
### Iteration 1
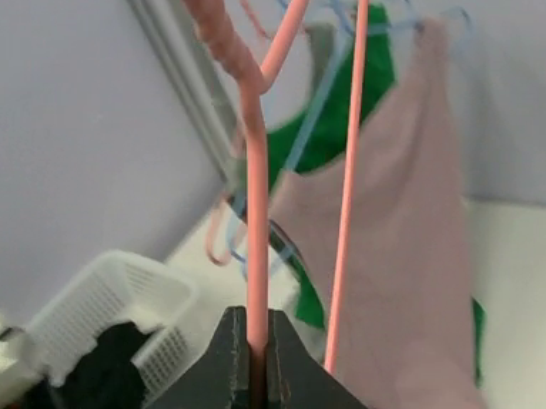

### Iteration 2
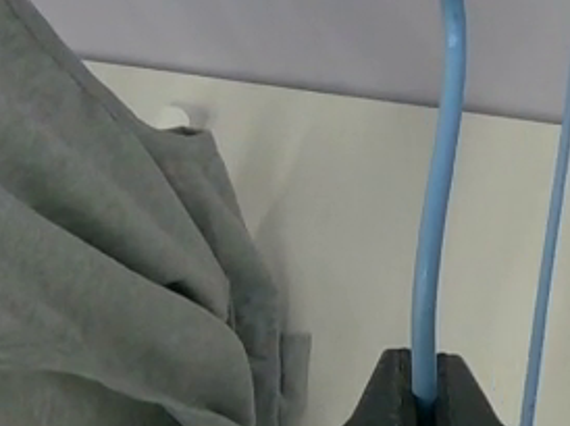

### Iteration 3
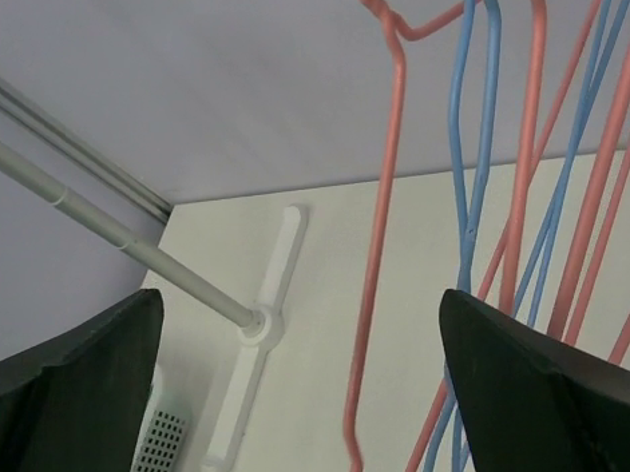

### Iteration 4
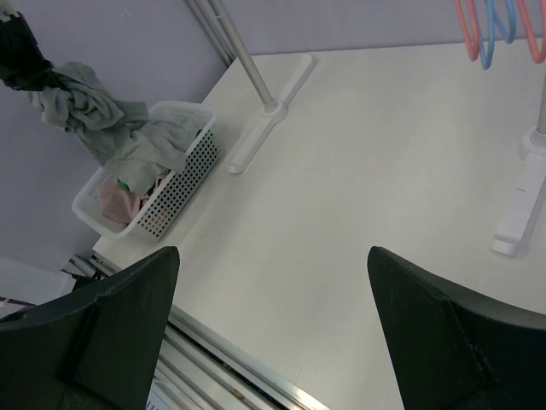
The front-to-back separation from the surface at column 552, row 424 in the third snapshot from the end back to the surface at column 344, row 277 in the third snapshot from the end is 4 in.
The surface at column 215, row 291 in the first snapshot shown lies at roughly 37 in from the camera.
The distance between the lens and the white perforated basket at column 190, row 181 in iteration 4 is 29 in.
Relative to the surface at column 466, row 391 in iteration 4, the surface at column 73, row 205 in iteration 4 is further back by 27 in.
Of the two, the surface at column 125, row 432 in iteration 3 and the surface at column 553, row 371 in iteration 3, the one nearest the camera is the surface at column 553, row 371 in iteration 3.
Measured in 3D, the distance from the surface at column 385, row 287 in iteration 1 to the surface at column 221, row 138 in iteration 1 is 26 in.
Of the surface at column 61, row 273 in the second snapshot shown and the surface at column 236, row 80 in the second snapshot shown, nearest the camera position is the surface at column 61, row 273 in the second snapshot shown.
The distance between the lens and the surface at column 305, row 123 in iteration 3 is 26 in.
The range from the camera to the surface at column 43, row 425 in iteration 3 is 3 in.
